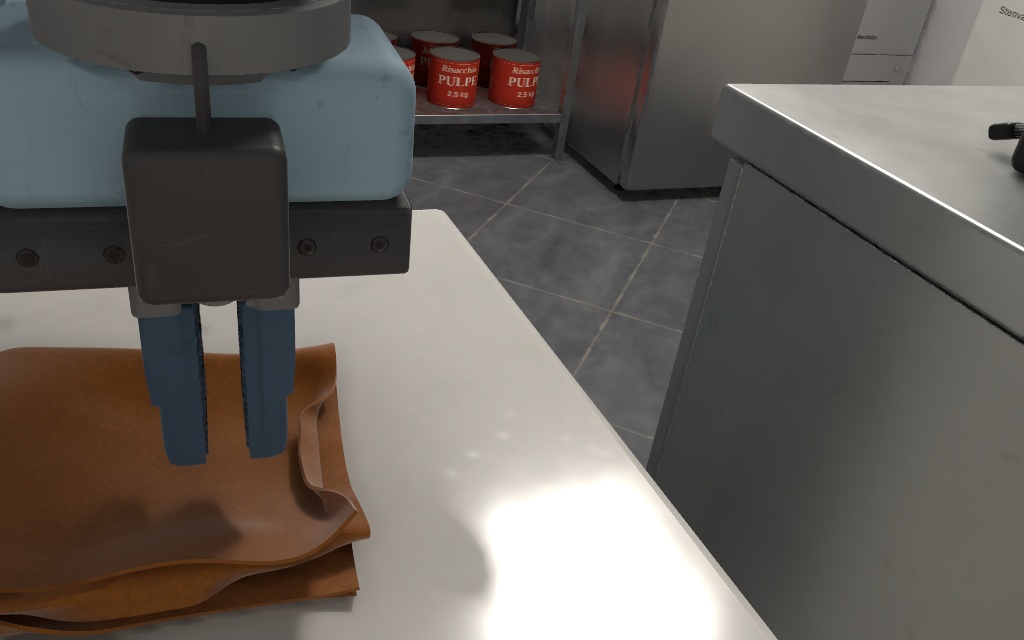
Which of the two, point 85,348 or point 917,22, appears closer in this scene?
point 85,348

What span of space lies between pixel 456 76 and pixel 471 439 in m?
2.554

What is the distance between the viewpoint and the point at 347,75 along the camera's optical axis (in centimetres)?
20.2

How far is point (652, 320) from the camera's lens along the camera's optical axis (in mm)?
2163

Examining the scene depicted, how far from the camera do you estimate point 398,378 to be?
0.357 meters

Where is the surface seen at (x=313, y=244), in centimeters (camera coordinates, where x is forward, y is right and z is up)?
(22.0, -4.8, 1.8)

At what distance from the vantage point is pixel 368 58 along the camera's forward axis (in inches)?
8.12

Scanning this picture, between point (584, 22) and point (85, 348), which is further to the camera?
point (584, 22)

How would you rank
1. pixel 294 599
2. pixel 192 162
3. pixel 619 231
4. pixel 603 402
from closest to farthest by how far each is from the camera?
pixel 192 162, pixel 294 599, pixel 603 402, pixel 619 231

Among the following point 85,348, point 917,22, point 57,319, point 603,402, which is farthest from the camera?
point 917,22

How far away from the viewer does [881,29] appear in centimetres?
314.9

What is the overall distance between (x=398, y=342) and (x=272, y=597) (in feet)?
0.474

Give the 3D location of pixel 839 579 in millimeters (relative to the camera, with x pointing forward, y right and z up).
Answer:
(561, 203, -161)

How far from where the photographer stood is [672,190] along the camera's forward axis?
2.910m

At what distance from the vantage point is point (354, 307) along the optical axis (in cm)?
39.8

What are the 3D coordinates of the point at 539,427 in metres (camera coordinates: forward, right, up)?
(0.342, 0.010, -0.041)

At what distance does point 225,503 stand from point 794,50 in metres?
2.745

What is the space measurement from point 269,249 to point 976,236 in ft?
1.252

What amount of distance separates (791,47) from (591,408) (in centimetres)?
261.8

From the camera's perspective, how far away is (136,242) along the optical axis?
0.185 m

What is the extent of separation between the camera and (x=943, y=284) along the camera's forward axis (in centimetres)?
46.9

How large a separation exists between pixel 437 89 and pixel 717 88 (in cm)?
84.6

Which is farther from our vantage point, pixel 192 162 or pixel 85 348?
pixel 85 348
